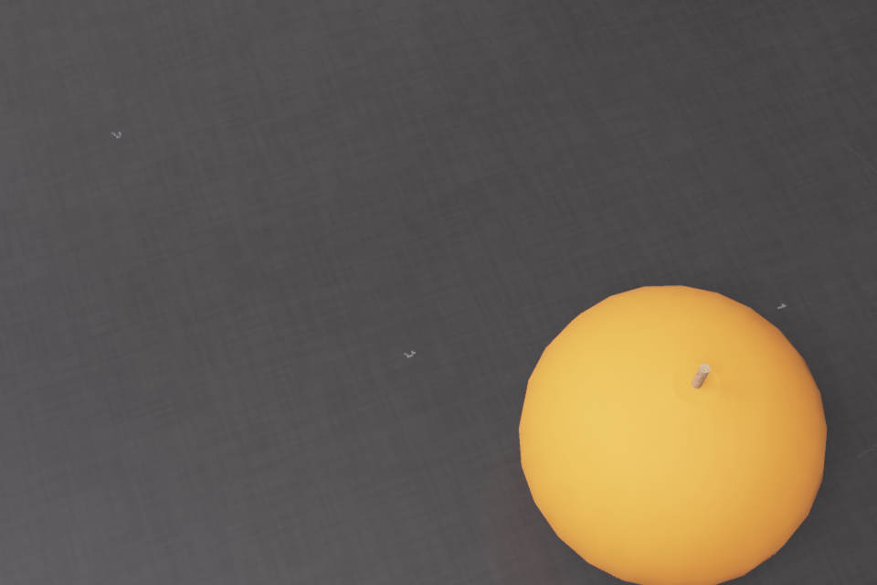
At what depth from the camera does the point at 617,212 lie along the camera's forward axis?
416 millimetres

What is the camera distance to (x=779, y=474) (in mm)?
312

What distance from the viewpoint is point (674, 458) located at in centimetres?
30.7

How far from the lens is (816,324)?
0.400 metres

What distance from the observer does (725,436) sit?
0.308 m

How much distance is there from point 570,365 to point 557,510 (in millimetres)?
37

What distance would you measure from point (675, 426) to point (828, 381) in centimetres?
10.4

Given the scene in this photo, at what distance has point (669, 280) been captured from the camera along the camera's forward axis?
406 millimetres

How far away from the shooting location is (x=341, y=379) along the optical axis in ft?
1.279

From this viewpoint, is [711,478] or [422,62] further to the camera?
[422,62]

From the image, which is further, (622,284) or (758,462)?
(622,284)

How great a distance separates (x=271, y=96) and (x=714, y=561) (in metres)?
0.214

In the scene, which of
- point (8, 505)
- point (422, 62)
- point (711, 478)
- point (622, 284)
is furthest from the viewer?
point (422, 62)

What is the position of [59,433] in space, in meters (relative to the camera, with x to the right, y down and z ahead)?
(-0.111, 0.041, 0.381)

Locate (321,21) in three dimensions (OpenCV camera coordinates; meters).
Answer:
(-0.040, -0.093, 0.447)

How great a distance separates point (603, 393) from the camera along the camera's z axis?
0.316 m

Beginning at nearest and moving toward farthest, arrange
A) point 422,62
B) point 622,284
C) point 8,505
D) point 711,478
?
point 711,478 → point 8,505 → point 622,284 → point 422,62

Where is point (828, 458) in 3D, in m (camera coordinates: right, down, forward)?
(0.114, 0.049, 0.381)

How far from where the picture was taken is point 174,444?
0.380 metres

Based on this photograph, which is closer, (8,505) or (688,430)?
(688,430)

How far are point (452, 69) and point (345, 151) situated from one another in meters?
0.048

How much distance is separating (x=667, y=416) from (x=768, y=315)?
0.347 ft

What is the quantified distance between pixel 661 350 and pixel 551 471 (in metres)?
0.041
